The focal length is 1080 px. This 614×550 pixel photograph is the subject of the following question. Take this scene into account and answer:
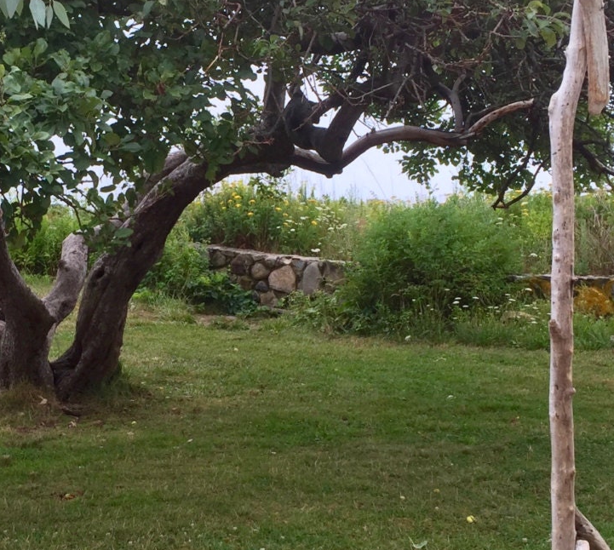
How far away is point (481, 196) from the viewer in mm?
13214

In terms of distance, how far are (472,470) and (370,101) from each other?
2405 millimetres

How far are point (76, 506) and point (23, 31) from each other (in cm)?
255

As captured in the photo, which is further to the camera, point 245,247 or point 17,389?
point 245,247

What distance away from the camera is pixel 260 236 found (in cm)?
1399

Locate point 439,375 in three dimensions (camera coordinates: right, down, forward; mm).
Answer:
(1148, 867, 9353)

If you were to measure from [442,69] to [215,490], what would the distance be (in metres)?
2.73

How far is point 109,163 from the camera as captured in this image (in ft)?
14.2

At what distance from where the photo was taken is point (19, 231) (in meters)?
5.02

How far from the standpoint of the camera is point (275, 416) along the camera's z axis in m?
7.83

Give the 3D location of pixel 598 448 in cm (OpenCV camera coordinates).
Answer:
(191, 114, 709)

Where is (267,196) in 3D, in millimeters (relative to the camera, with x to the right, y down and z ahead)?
(-473, -946, 13023)

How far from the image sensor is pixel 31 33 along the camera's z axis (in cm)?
461

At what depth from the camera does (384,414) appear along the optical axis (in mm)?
7974

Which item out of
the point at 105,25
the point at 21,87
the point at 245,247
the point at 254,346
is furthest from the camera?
the point at 245,247

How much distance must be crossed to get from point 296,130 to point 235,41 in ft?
6.63

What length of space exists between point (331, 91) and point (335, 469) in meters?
2.26

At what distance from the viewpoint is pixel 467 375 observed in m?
9.32

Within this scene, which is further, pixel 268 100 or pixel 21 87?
pixel 268 100

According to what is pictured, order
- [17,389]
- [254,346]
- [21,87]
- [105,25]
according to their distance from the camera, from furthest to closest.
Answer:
[254,346]
[17,389]
[105,25]
[21,87]

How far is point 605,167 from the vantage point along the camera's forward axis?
7.63 meters

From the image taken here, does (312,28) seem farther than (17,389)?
No

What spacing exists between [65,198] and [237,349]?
6217mm
